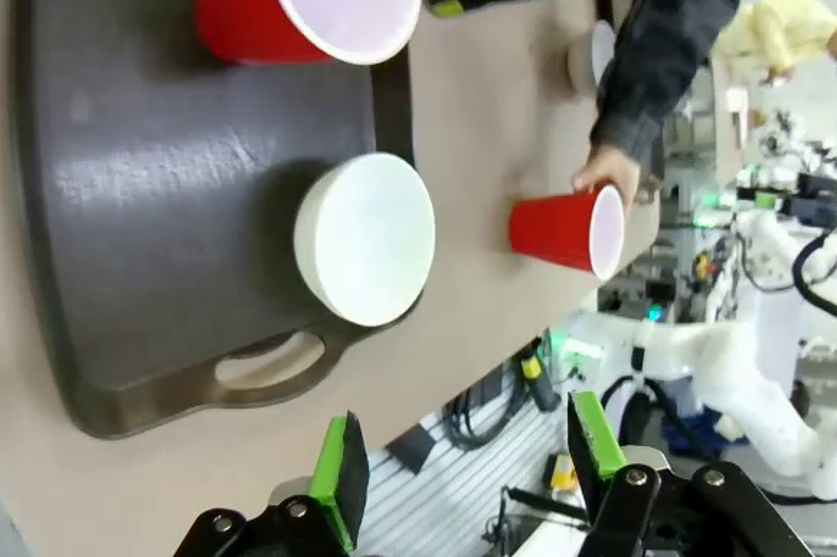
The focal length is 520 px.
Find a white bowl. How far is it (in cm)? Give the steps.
Pixel: (366, 222)
Endpoints: (364, 156), (364, 325)
Size in the image = 325 - 156 = 169 px
Real size ≈ 11.4 cm
Depth = focal length * real size / size in the image = 520 * 11.4 / 169 = 35.1 cm
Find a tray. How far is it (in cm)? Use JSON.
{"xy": [169, 161], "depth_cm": 29.0}
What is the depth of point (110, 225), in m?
0.261
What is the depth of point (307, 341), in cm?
38.6
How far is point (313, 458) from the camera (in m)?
0.413
